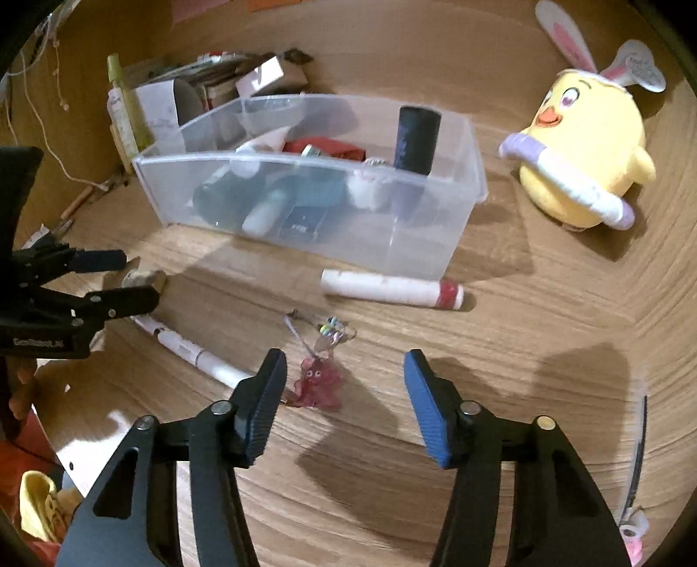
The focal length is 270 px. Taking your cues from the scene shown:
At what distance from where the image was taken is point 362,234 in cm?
15.3

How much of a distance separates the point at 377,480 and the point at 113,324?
206 mm

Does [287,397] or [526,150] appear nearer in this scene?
[287,397]

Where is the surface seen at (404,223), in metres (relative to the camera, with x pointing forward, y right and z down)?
(0.136, 0.032, -0.034)

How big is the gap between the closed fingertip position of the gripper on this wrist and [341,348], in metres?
0.014

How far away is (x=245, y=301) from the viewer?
0.161m

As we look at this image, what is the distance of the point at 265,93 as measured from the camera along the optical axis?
0.900 feet

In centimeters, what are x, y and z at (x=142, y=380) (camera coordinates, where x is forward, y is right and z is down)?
(12.5, -12.4, 5.6)

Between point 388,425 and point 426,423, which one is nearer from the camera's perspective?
point 426,423

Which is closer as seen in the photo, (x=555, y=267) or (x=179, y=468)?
(x=179, y=468)

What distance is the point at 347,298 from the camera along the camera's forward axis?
0.162 meters

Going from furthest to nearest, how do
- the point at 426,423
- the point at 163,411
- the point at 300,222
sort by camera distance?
the point at 300,222, the point at 163,411, the point at 426,423

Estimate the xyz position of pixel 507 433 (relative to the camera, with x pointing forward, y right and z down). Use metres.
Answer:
(0.063, 0.050, 0.044)

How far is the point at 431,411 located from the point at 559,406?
0.110m

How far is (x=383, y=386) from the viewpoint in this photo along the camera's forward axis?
12.8 centimetres

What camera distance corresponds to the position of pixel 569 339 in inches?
5.34

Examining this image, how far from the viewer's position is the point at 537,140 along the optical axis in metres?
0.168

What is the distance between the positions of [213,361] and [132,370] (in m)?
0.070

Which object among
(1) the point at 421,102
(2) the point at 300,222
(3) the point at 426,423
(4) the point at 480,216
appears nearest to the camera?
(3) the point at 426,423

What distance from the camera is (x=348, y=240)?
6.32 inches

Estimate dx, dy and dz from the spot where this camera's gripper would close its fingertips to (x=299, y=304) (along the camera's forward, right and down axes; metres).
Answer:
(0.030, -0.028, -0.027)

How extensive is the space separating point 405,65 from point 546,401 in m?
0.378

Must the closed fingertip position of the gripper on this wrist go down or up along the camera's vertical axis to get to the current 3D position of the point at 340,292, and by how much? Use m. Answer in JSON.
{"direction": "up", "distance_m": 0.035}

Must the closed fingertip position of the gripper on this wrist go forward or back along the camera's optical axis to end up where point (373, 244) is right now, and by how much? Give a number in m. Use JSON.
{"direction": "forward", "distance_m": 0.027}

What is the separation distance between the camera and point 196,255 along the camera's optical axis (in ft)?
0.619

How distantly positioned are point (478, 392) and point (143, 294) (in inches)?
8.13

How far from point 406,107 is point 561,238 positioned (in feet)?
0.654
